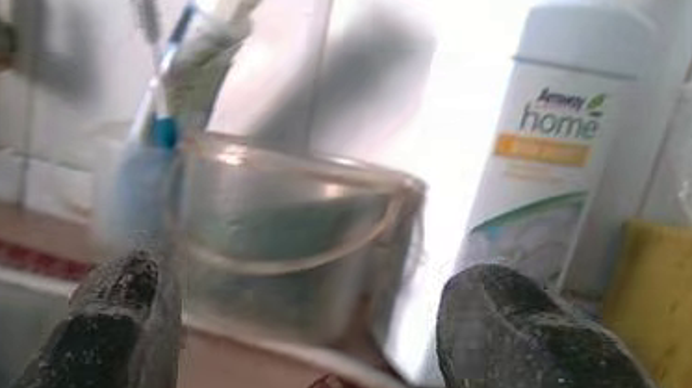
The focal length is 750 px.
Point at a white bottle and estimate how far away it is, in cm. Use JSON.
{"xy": [537, 65], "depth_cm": 31.3}
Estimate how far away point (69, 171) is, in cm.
51.0
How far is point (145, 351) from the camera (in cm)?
7.5
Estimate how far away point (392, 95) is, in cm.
43.5
